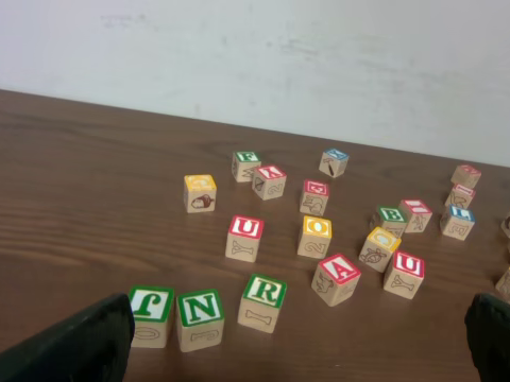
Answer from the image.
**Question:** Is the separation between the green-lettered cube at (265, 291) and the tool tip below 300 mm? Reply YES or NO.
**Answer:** YES

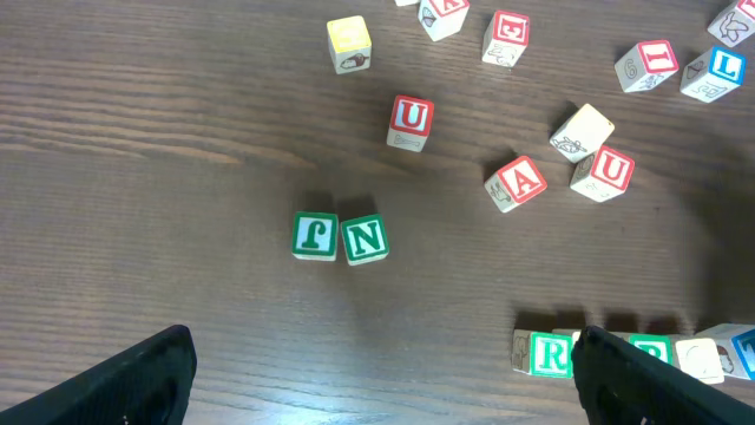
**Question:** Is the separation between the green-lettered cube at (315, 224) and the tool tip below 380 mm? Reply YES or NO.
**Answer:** YES

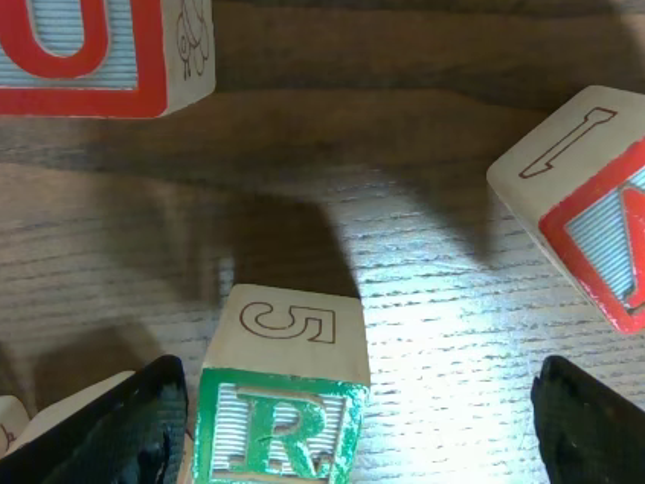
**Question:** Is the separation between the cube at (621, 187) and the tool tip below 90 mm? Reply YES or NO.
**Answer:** YES

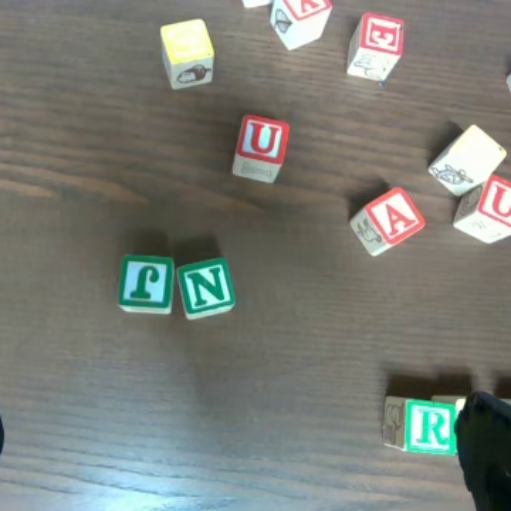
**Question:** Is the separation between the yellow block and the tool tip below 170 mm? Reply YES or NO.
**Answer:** NO

